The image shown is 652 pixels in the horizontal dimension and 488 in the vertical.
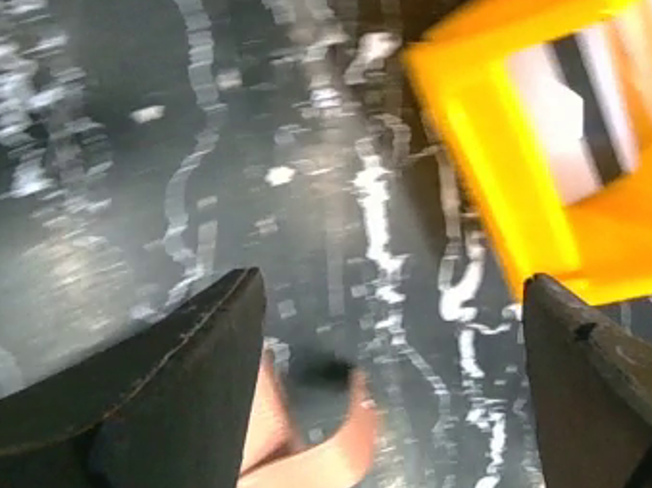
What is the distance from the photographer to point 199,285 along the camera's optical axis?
9.64 inches

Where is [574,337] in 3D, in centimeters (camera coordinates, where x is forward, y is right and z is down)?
(10.5, 3.5, 1.3)

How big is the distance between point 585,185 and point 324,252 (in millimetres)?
113

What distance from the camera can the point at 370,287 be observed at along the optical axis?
0.926 ft

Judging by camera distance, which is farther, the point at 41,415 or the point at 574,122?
the point at 574,122

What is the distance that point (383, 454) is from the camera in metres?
0.309

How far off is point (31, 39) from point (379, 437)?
0.638 feet

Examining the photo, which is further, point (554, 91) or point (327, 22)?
point (554, 91)

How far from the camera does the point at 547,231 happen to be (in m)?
0.264

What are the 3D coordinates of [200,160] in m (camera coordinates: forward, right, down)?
(0.234, -0.038, -0.026)

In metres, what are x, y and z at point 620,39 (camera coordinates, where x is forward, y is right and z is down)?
(0.281, 0.116, -0.081)

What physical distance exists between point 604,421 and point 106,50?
0.561 feet

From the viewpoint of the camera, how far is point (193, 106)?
0.228 meters

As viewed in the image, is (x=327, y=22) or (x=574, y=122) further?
(x=574, y=122)

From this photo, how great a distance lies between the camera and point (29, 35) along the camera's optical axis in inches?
7.86

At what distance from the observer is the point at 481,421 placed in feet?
1.105

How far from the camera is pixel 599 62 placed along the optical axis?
273 mm

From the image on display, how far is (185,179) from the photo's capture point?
0.233 metres

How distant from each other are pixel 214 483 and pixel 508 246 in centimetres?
17.8

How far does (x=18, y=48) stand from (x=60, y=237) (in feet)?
0.172

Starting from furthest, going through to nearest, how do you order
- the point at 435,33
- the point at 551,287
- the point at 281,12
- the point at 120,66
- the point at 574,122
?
the point at 574,122, the point at 435,33, the point at 281,12, the point at 120,66, the point at 551,287

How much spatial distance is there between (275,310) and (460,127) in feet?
0.290

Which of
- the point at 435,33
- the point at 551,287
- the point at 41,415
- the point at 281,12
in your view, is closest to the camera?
the point at 41,415
